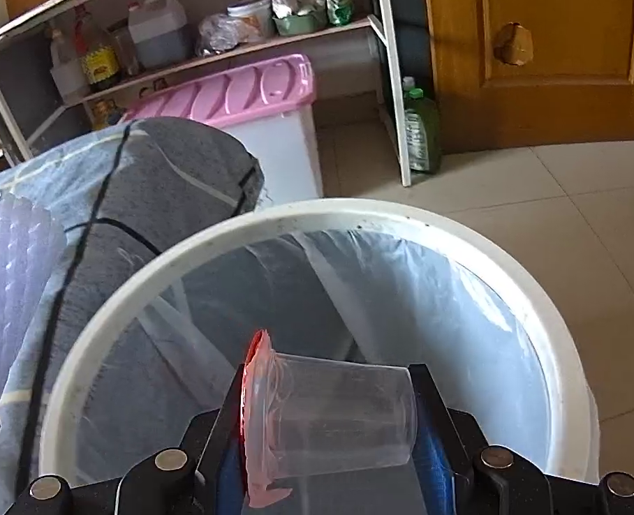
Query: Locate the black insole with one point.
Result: not in this picture
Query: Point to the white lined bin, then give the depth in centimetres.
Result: (471, 337), 22 centimetres
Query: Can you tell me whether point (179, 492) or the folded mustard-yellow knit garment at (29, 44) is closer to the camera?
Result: not found
